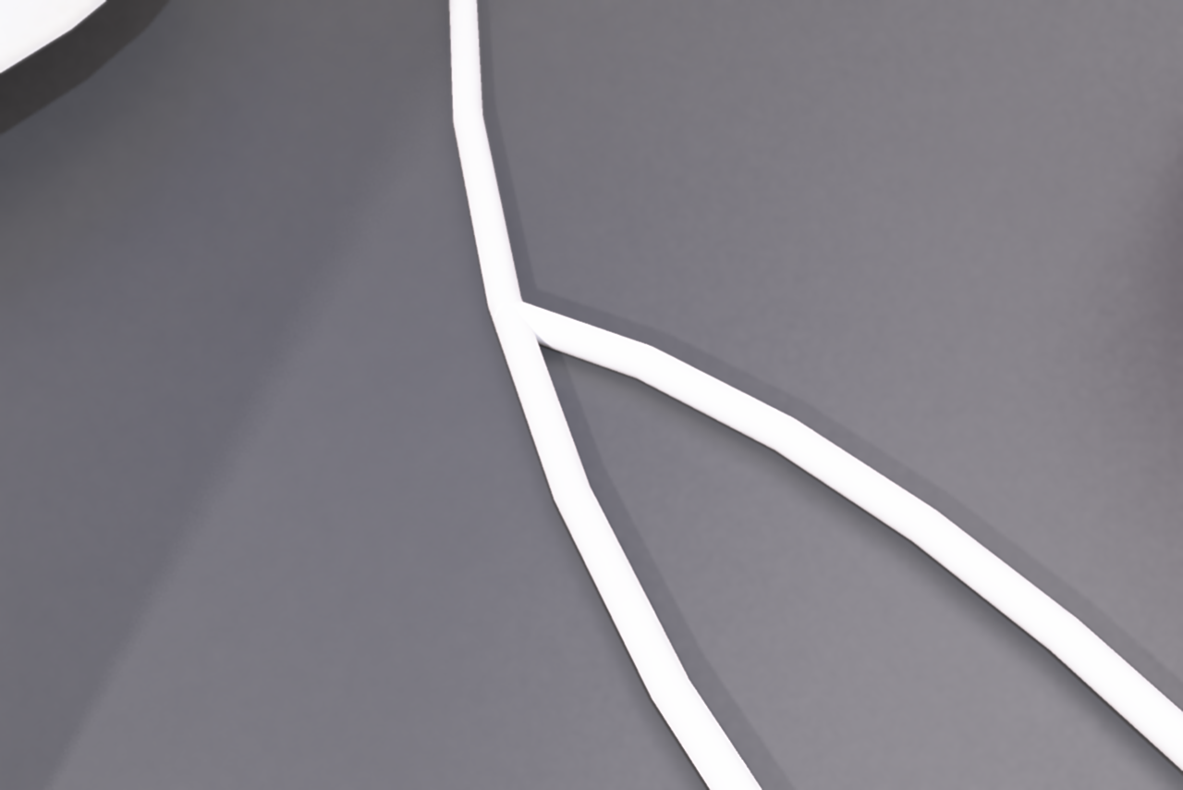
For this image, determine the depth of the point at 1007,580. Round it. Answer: 10 inches
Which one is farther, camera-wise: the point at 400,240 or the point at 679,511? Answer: the point at 400,240
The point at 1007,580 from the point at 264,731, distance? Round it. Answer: 4 inches
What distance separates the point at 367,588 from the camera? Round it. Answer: 11 inches
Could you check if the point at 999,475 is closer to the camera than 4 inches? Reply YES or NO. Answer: NO
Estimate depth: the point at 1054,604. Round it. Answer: 10 inches
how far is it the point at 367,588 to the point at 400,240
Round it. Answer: 3 inches
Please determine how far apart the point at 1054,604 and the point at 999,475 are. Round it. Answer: 1 inch
